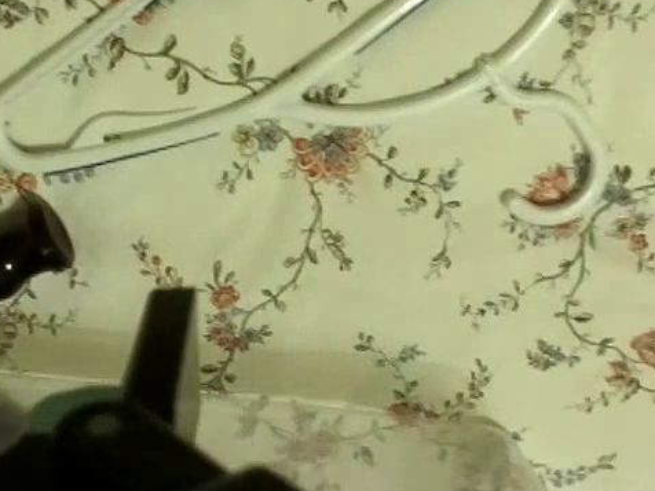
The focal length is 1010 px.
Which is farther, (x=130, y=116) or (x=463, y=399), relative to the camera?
(x=463, y=399)

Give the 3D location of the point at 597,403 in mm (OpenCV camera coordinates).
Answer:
(151, 88, 580)

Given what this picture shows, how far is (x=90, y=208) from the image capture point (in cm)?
50.2

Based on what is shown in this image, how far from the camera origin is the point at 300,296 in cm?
53.0

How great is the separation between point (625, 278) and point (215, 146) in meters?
0.23

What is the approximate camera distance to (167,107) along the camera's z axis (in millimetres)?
481

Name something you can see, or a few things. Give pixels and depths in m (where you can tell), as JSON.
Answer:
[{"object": "brush", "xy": [13, 248], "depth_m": 0.485}, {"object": "clothes hanger", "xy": [358, 35]}]

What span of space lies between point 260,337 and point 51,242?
0.12 metres

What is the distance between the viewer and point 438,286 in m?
0.54

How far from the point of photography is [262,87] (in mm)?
483

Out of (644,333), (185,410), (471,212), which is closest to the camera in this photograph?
(185,410)

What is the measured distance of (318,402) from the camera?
565 millimetres

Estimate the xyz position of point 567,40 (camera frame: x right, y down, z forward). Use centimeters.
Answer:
(11.5, -9.9, 48.6)

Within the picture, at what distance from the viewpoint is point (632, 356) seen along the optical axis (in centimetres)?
56.7

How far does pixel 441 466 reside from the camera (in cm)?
59.4

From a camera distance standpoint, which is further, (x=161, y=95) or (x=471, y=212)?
(x=471, y=212)

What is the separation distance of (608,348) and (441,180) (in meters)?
0.14

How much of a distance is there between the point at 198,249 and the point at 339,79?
113mm
